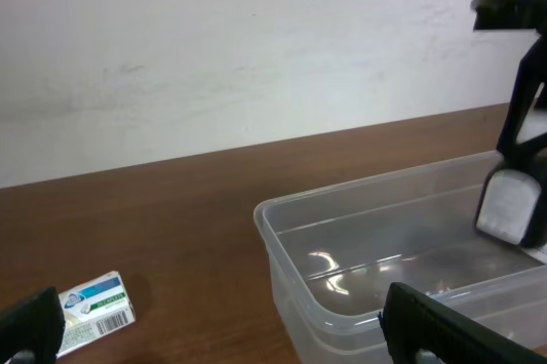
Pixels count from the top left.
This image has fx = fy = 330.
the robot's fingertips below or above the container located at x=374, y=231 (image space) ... below
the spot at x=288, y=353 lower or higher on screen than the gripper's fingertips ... lower
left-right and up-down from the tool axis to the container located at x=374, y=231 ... right by 14.1cm, down by 10.6cm
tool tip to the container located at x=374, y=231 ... 26.4cm
